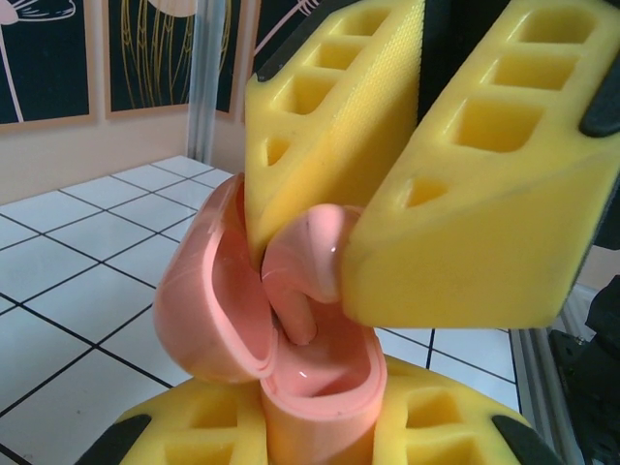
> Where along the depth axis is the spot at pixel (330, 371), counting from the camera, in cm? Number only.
6.8
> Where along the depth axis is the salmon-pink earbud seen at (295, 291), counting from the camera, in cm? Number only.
6.2
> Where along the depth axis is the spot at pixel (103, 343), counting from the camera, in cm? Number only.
36.2
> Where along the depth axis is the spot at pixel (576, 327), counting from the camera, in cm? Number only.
56.2
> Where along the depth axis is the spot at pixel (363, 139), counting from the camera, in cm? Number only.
7.6
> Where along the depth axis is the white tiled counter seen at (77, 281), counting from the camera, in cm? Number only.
43.0
